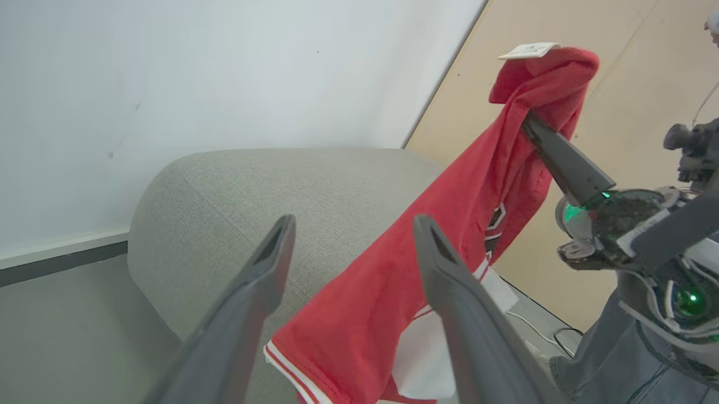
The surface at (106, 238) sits 564 mm from the camera.
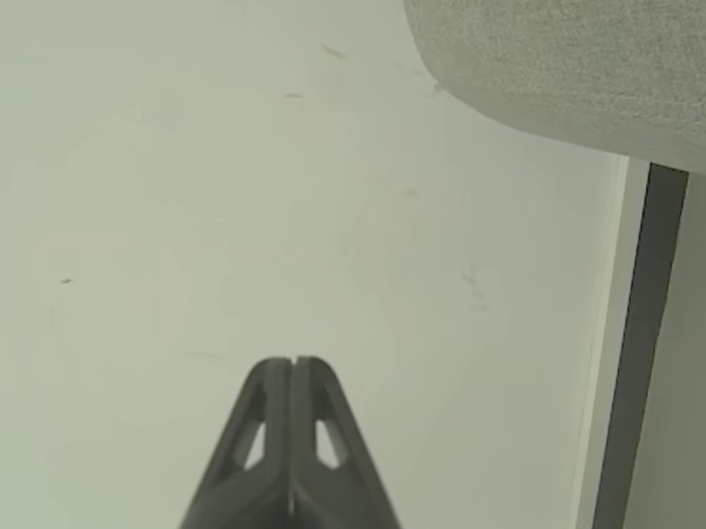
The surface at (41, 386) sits 626 mm from the camera.
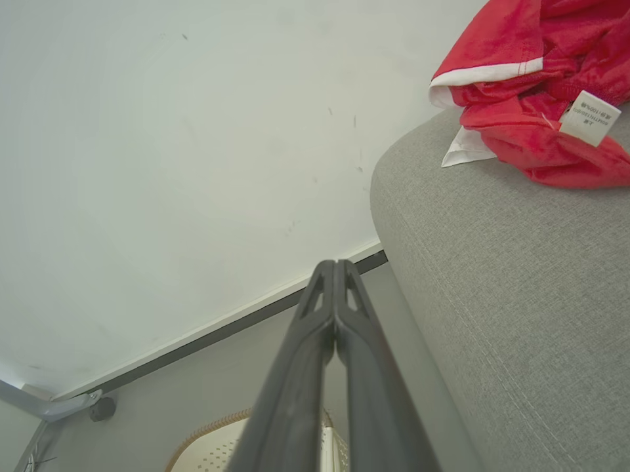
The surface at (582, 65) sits 242 mm from the camera.
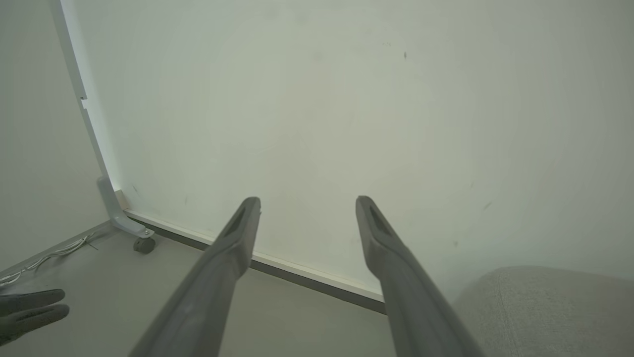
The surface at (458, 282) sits 502 mm from the camera.
